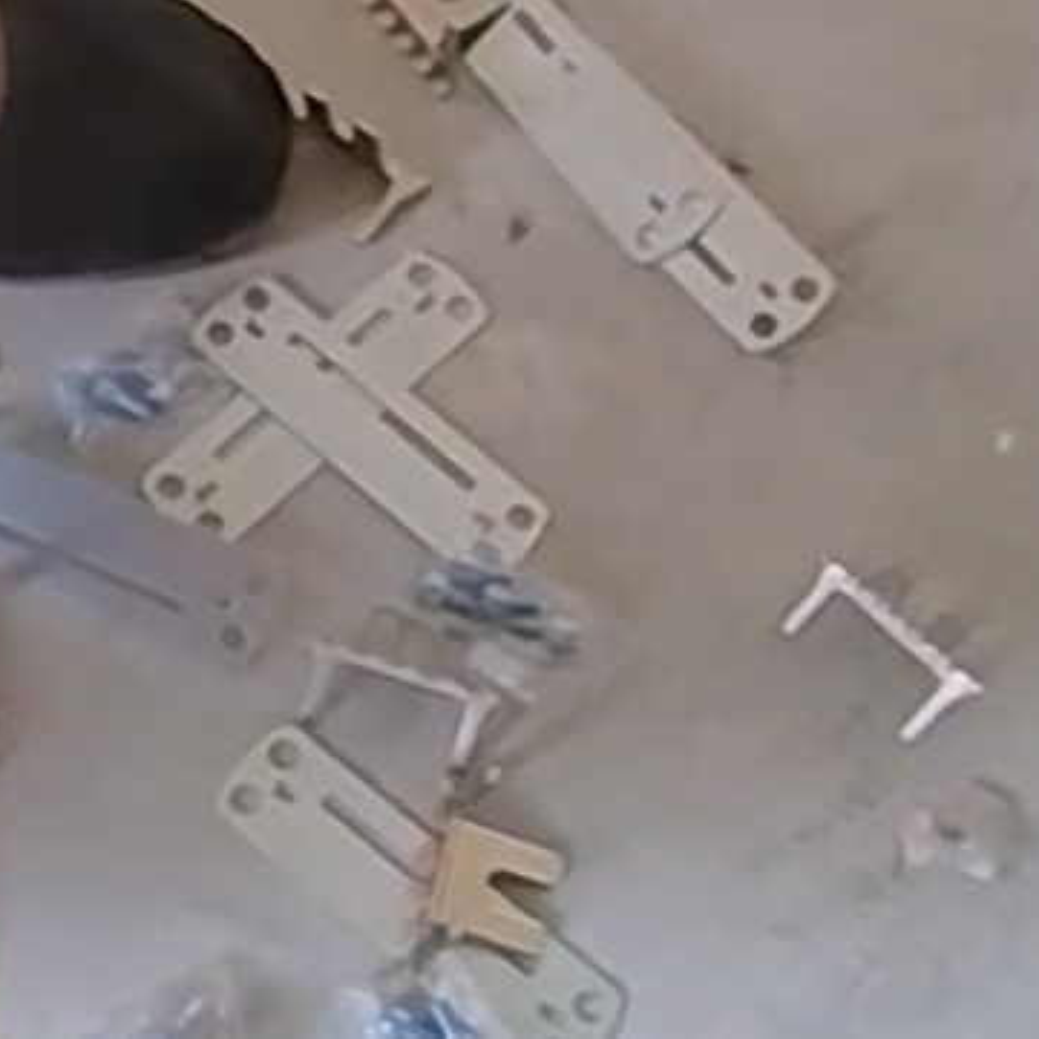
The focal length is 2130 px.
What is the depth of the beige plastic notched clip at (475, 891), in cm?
45.3
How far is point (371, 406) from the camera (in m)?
0.501
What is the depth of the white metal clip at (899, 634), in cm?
47.1
